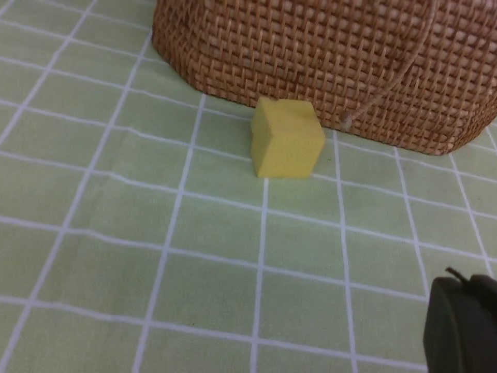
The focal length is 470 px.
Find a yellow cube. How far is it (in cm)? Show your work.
Position in the image: (284, 137)
Edge pixels: (287, 177), (288, 99)
Size in the image = sqrt((288 - 287)^2 + (177 - 99)^2) = 78 px
Actual size ≈ 4.7 cm
Distance = focal length * actual size / size in the image = 470 * 4.7 / 78 = 28.3 cm
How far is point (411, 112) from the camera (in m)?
0.311
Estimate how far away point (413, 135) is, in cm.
32.7
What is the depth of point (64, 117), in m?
0.268
